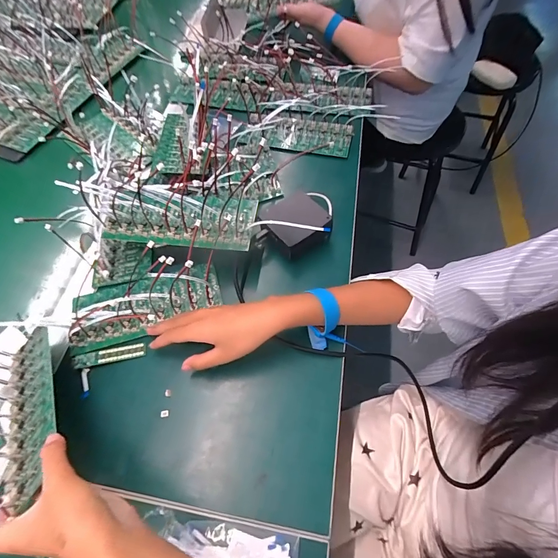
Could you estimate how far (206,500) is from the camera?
32.8 cm

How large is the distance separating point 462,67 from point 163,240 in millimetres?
785

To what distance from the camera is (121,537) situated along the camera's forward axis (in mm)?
233

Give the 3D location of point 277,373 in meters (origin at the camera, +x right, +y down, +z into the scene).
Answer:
(-0.001, 0.113, 0.385)

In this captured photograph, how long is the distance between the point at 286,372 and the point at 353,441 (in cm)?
15.0

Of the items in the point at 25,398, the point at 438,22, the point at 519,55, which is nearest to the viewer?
the point at 25,398

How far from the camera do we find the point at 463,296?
12.69 inches

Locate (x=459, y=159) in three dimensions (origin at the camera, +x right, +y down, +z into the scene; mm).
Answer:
(699, -464, 1254)

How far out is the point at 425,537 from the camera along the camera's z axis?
0.276m

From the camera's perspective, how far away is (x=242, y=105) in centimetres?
61.6

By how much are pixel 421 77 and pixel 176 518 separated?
771 millimetres

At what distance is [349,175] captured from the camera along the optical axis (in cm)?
53.5

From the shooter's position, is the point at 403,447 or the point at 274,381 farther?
the point at 403,447

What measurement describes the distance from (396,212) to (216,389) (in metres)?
1.425

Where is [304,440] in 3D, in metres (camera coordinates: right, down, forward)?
(0.028, 0.178, 0.356)

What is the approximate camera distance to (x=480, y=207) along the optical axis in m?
1.505

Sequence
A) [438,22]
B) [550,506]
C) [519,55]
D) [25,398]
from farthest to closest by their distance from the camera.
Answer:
[519,55] → [438,22] → [25,398] → [550,506]

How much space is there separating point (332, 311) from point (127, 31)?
0.767m

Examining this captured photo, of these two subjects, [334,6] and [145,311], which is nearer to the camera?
[145,311]

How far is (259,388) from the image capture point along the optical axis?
0.380 m

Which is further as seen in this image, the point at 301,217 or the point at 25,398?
the point at 301,217

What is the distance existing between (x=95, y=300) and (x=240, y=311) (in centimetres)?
22.2

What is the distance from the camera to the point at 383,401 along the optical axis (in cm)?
49.5
